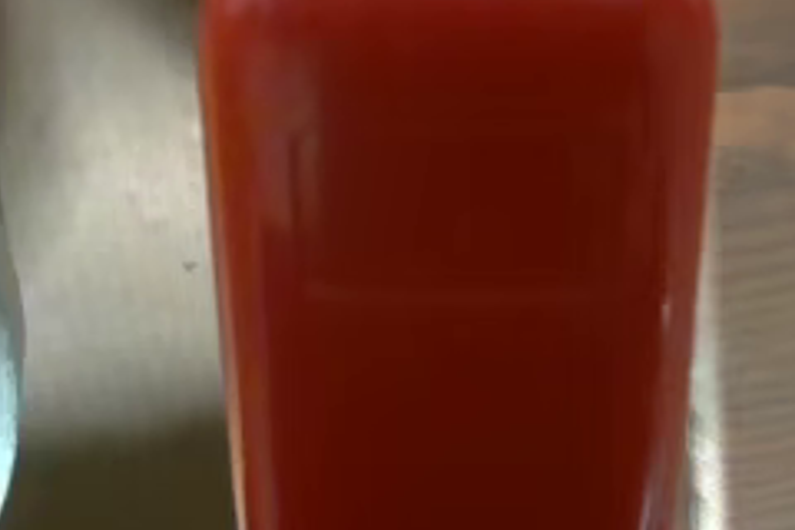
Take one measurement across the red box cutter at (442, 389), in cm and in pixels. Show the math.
True size ≈ 2.3 cm
Edge pixels: (230, 389), (684, 389)
Apparent size = 684 - 230 = 454 px
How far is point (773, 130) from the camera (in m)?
0.228
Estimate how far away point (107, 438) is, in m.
0.196
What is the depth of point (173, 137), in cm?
19.0
